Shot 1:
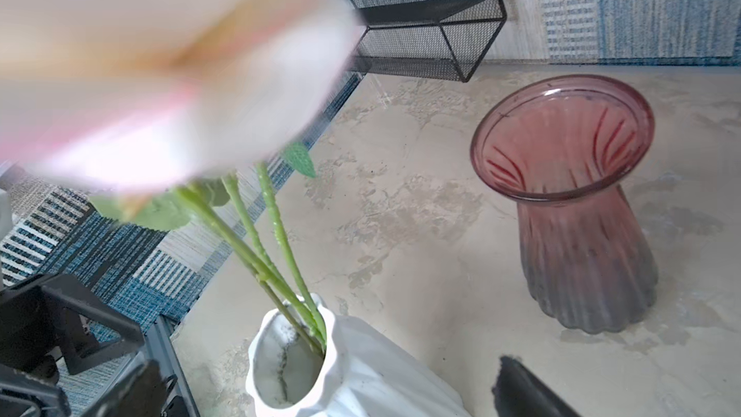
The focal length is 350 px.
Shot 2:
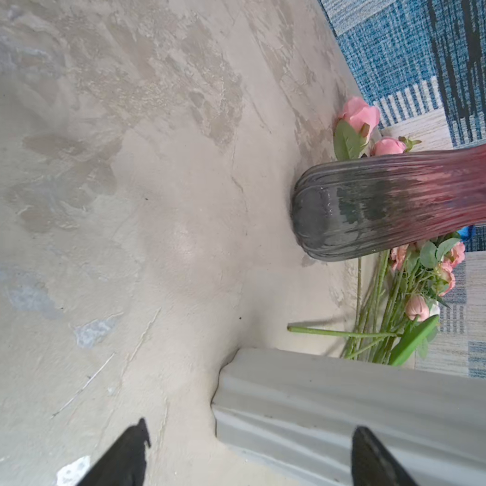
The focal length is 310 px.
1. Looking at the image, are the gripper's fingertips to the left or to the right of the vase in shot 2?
left
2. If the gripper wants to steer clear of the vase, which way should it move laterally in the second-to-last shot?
left
